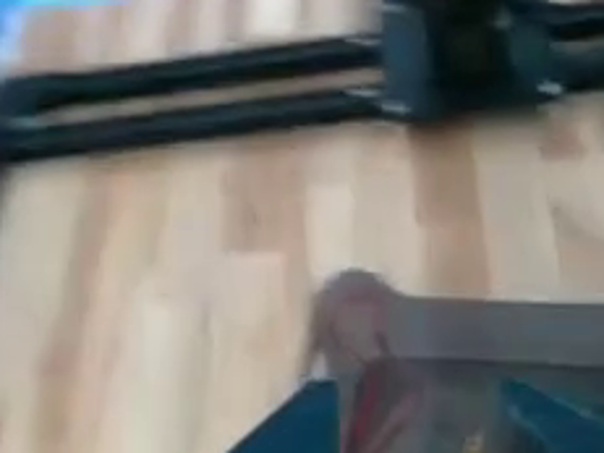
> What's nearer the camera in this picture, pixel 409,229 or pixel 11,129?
pixel 409,229
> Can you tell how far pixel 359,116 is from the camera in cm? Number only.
63.0
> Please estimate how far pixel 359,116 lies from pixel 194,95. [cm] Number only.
13.6
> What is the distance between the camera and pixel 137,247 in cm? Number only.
60.2
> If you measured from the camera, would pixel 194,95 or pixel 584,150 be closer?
pixel 584,150
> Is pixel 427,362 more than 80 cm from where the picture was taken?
no
